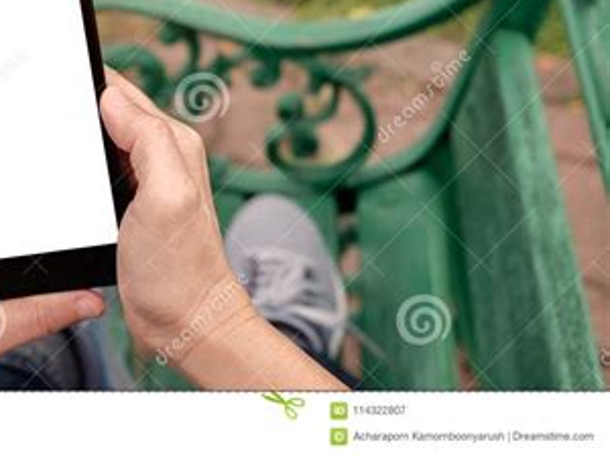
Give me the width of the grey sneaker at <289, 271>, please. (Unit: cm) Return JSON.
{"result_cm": 9.1}
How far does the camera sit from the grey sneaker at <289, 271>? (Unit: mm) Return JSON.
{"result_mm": 1952}
